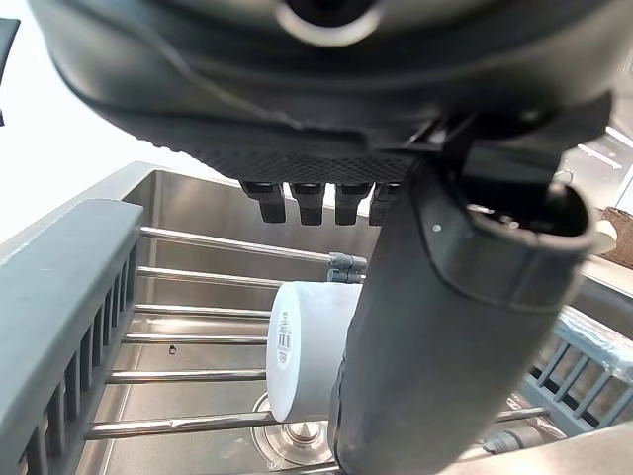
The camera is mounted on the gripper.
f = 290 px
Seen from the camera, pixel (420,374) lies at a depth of 6 cm.
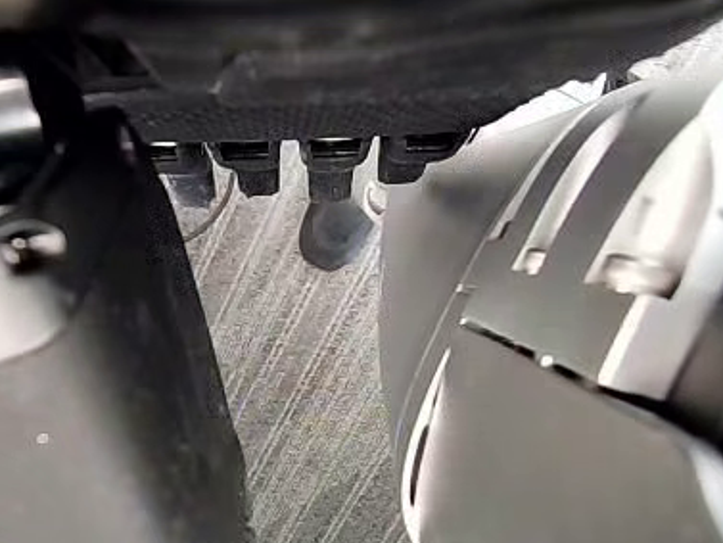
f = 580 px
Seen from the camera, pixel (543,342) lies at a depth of 10 cm.
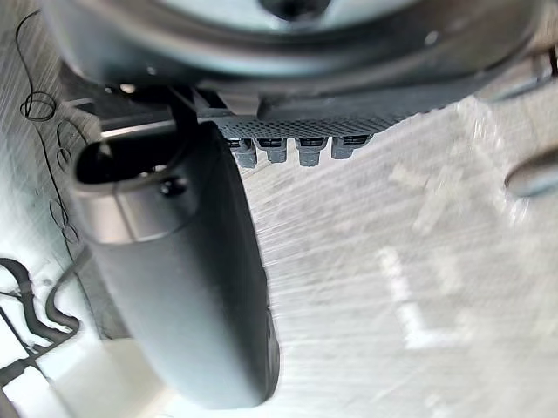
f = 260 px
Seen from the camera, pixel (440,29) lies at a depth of 4 cm.
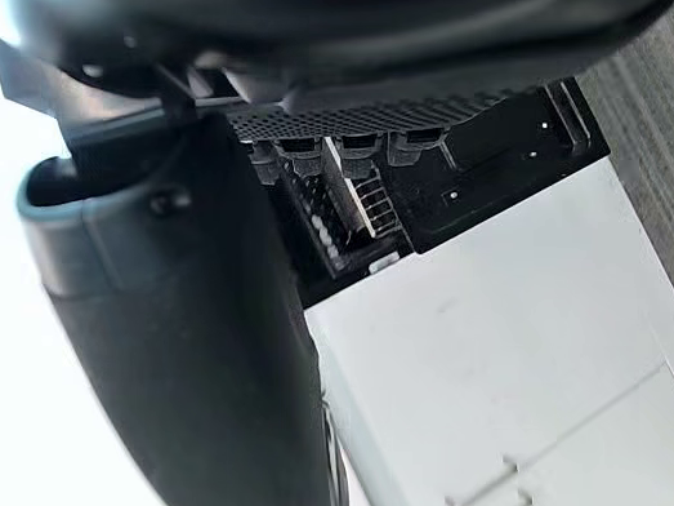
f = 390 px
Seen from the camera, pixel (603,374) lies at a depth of 79 cm.
